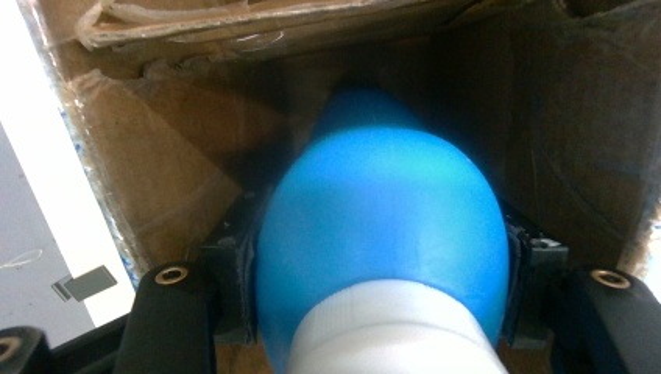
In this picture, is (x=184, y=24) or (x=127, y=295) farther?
(x=127, y=295)

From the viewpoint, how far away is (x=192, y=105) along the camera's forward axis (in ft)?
0.307

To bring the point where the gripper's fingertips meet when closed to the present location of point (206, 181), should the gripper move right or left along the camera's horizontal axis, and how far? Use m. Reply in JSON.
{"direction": "left", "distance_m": 0.046}

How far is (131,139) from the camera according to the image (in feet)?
0.229

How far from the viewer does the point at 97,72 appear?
63mm

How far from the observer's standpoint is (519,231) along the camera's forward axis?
78 millimetres

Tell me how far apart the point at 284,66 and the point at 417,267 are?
0.174m

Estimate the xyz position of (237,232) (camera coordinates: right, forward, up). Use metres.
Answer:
(-0.021, 0.076, -0.010)

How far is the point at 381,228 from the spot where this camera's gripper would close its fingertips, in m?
0.047

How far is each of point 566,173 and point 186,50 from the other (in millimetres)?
102

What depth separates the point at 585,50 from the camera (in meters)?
0.071

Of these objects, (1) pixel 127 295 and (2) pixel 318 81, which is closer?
(2) pixel 318 81

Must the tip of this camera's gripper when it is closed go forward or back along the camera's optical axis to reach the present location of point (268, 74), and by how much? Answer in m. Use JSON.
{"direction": "forward", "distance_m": 0.062}

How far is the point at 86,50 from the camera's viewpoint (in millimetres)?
61

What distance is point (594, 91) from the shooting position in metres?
0.070

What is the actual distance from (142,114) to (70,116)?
0.051 ft

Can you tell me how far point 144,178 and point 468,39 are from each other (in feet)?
0.437

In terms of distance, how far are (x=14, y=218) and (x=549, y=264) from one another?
0.371 meters

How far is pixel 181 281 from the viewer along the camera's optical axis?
0.212 ft

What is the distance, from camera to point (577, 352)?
0.212 feet

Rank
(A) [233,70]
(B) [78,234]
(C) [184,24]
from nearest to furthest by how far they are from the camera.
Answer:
(C) [184,24], (A) [233,70], (B) [78,234]

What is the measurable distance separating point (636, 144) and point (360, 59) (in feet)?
0.553

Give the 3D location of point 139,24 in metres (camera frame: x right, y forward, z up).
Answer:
(-0.036, 0.064, 0.031)

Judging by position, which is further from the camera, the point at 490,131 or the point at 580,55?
the point at 490,131

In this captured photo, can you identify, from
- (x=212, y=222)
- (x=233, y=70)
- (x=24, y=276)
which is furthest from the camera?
(x=24, y=276)

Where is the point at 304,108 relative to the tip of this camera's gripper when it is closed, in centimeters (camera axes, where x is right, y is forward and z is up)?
(-2.6, 10.5, 5.8)

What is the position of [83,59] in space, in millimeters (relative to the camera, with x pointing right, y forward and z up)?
(-44, 60, 23)
